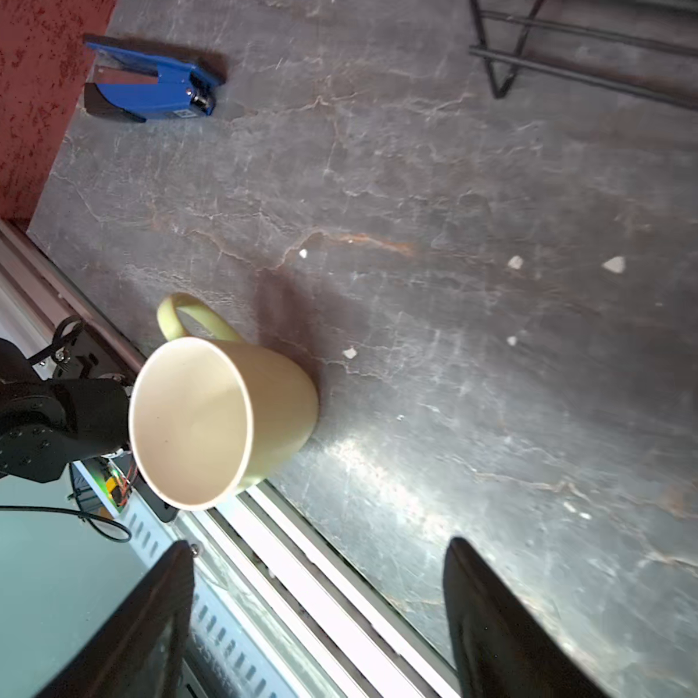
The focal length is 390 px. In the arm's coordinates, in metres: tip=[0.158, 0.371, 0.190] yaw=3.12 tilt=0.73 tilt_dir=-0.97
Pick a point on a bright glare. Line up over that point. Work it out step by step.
Bright glare: pixel (371, 477)
Spot straight below the gripper: (435, 452)
Error right in the picture ≈ -0.043 m
Error up in the picture ≈ -0.019 m
Picture right, in the arm's axes = (cos(yaw), sin(yaw)) = (cos(3.12), sin(3.12)) = (-1.000, 0.022)
Picture up, in the arm's axes = (-sin(yaw), cos(yaw)) = (-0.022, -1.000)
Move = error right * picture right + error up * picture up = -0.043 * (-1.000, 0.022) + (-0.019) * (-0.022, -1.000) = (0.043, 0.018) m
Goal = tip + move = (0.158, 0.371) + (0.043, 0.018) = (0.201, 0.389) m
Length of the move = sqrt(0.043^2 + 0.018^2) = 0.047 m
Lined up before moving (within 0.02 m)? 0.047 >= 0.02, so no
